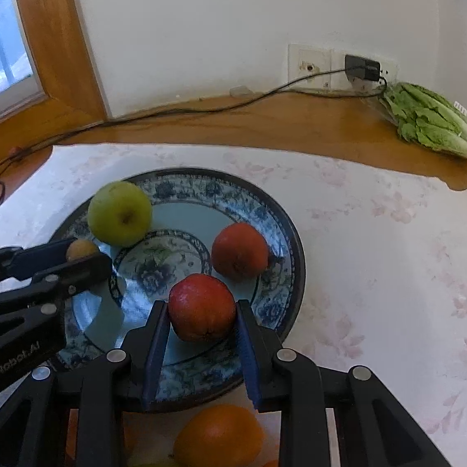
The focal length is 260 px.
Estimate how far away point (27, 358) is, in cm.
6.8
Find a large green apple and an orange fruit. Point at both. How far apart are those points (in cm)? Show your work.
Large green apple: pixel (119, 210), depth ≈ 14.8 cm
Orange fruit: pixel (222, 439), depth ≈ 7.6 cm
Offset across the image ≈ 11.1 cm
Depth offset = 14.8 − 7.6 = 7.2 cm
Distance = √(offset across the image² + depth offset²) = √(11.1² + 7.2²) = 13.2 cm
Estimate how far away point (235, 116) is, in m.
0.327
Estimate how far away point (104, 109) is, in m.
0.372
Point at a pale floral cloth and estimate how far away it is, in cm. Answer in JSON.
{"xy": [414, 290], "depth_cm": 12.5}
